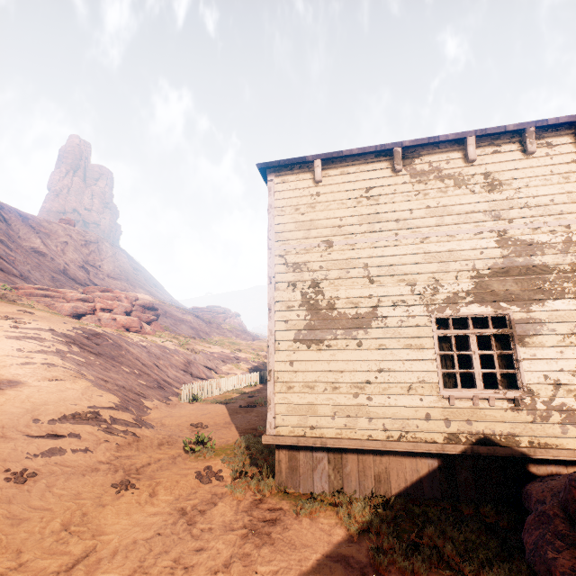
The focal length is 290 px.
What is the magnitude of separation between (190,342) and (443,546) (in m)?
31.9

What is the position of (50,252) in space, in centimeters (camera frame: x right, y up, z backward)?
(-3798, 569, -4612)

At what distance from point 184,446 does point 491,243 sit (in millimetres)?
9391

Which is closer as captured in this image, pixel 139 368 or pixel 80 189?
pixel 139 368

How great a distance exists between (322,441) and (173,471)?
382 cm

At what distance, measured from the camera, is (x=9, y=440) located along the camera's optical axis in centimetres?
650

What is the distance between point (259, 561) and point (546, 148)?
8.86 metres

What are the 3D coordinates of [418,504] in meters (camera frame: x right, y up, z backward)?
(2.34, -3.87, -5.14)

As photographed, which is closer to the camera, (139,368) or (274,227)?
(274,227)

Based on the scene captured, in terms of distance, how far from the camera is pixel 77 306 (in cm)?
2420

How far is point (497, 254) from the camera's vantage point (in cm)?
566

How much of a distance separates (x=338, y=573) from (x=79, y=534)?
3911 mm

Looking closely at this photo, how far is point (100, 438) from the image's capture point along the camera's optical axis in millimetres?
7812

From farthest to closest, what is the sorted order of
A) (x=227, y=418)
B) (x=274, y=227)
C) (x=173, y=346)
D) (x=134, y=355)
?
(x=173, y=346) > (x=134, y=355) > (x=227, y=418) > (x=274, y=227)

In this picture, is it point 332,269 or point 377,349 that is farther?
point 332,269

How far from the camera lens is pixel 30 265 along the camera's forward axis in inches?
1433

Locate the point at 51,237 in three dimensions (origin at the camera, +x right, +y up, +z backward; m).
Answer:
(-41.32, 8.89, -50.38)

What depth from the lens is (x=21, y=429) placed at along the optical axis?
22.9ft

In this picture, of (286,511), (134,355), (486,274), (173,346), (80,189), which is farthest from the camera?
(80,189)

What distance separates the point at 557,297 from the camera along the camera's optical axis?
5289 millimetres

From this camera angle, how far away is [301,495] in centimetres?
552

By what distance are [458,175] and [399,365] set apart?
421 cm

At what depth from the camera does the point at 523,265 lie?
5.52 metres
